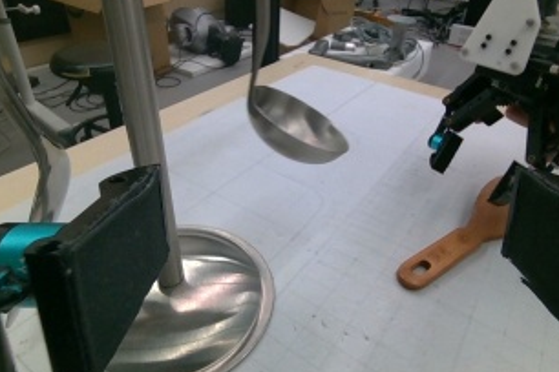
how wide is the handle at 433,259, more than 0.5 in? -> yes
